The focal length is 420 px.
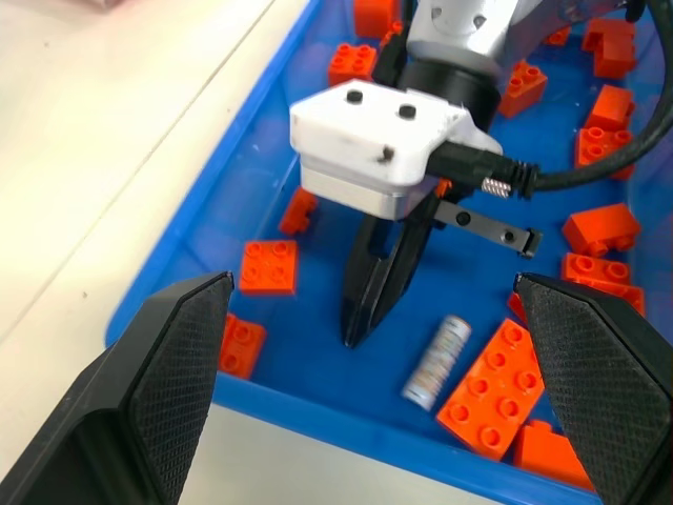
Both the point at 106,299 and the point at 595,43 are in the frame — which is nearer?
the point at 106,299

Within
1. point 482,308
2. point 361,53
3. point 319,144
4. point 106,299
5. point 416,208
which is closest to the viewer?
point 319,144

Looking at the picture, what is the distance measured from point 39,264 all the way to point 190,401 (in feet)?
0.854

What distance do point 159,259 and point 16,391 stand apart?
5.24 inches

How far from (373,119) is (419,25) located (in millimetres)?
78

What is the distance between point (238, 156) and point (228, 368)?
0.109m

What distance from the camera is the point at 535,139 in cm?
26.9

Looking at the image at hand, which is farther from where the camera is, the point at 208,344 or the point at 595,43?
the point at 595,43

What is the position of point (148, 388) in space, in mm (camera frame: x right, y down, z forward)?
(-27, 20, 61)

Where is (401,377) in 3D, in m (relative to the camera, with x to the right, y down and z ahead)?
(0.032, 0.060, 0.201)

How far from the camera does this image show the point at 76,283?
0.852 ft

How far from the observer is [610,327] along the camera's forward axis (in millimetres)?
68

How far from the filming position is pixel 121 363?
62 mm

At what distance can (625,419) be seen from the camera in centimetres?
6.2

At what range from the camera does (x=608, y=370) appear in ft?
0.219

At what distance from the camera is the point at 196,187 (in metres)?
0.201

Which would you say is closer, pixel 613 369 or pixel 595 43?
pixel 613 369

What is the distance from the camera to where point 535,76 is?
26.5cm

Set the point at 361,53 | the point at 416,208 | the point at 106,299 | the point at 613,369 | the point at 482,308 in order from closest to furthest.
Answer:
the point at 613,369 → the point at 416,208 → the point at 482,308 → the point at 106,299 → the point at 361,53

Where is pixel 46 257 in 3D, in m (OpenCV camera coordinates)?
(-0.192, 0.001, 0.273)

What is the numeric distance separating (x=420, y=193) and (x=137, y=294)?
125mm

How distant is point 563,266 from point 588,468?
166 mm

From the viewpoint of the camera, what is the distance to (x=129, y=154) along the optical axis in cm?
31.5
